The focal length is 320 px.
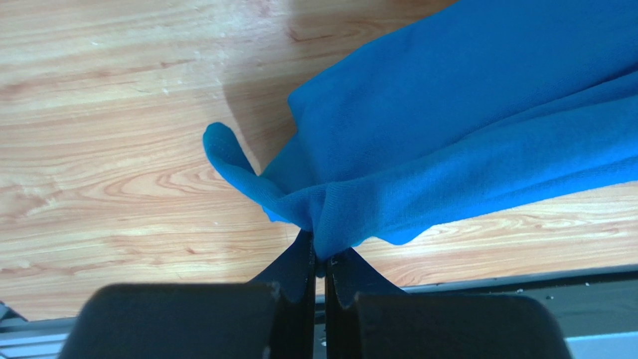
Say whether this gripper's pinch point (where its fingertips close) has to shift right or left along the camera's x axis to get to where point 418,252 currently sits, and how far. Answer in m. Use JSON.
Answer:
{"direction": "right", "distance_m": 0.090}

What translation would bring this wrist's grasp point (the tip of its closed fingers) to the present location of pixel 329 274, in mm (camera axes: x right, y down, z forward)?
(2, 5, -65)

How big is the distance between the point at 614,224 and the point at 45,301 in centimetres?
56.2

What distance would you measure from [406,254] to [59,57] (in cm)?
29.4

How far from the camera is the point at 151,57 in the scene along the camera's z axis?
7.24 inches

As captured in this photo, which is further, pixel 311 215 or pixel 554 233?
pixel 554 233

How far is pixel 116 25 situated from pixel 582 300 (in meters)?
0.497

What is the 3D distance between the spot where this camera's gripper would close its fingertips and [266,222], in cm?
13.2

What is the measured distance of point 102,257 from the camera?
293 millimetres

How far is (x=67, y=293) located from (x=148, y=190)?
0.186 metres

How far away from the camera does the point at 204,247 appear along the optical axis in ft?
0.948

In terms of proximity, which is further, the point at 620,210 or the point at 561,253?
the point at 561,253

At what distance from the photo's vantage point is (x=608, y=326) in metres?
0.399

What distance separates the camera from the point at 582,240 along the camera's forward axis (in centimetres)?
30.1

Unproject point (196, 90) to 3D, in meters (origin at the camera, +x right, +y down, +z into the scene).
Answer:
(-0.078, -0.057, 0.197)

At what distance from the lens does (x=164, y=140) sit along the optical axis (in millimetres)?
218

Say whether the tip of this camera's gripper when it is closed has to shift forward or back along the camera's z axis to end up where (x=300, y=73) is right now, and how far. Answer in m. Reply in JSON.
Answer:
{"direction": "forward", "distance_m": 0.044}

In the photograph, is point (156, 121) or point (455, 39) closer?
point (455, 39)

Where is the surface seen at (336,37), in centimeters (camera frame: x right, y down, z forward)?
(0.7, -8.1, 18.1)

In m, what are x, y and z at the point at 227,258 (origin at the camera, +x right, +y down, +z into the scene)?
(-0.089, 0.070, 0.299)

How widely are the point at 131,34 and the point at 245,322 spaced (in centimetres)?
19.9

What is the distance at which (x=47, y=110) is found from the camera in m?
0.202

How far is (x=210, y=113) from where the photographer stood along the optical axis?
0.207 meters

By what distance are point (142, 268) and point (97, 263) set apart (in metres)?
0.040

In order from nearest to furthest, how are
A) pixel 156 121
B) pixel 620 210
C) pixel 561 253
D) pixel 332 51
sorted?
pixel 332 51 → pixel 156 121 → pixel 620 210 → pixel 561 253

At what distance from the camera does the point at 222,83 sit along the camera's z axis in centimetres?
19.5

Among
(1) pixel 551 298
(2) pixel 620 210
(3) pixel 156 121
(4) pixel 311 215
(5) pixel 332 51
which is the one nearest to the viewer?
(4) pixel 311 215
